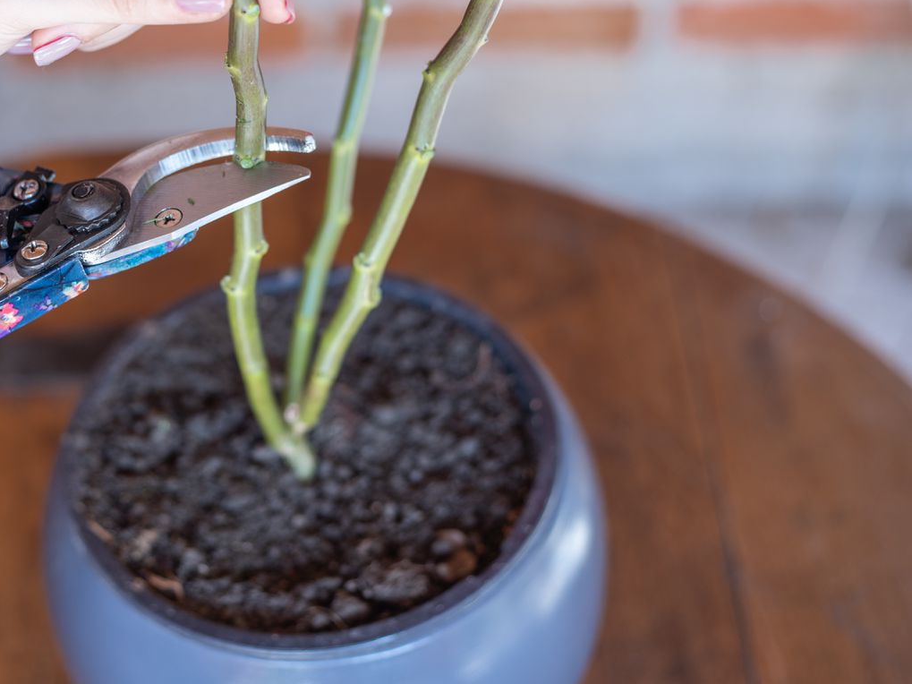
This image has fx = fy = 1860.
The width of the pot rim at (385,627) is 16.4 centimetres.
